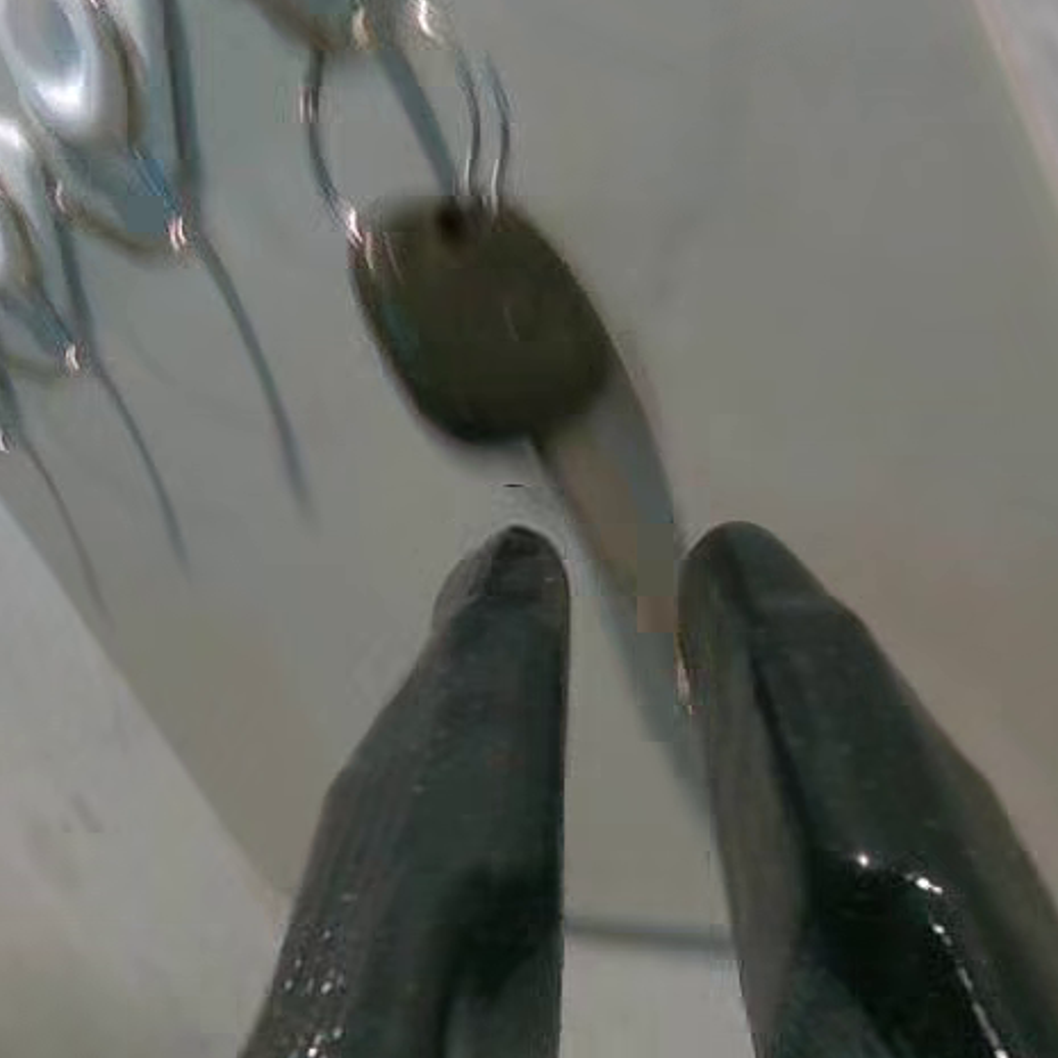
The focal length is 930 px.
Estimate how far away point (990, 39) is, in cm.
8.5
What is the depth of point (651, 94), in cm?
10.1
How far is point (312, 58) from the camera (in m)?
0.124
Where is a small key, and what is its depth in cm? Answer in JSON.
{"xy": [490, 335], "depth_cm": 11.3}
